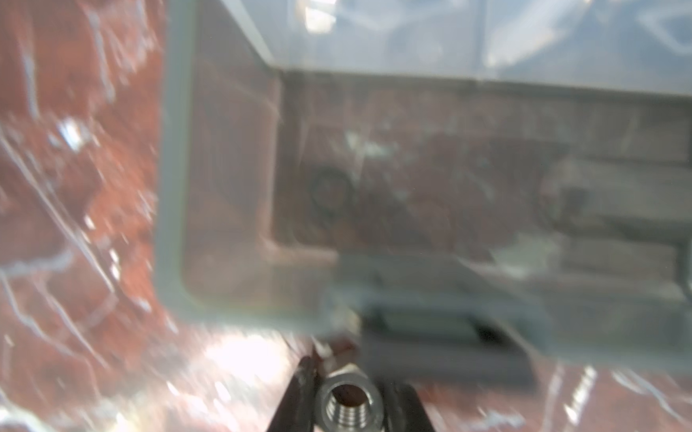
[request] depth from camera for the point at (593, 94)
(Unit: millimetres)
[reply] The depth is 90mm.
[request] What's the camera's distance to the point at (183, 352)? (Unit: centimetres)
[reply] Somewhere near 10.4cm.
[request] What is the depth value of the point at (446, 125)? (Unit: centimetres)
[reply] Depth: 9.4cm.
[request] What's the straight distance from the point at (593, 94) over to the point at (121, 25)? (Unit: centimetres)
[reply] Best guess: 17.1cm.
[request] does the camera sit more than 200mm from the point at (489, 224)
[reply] no
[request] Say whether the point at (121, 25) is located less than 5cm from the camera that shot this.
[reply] no
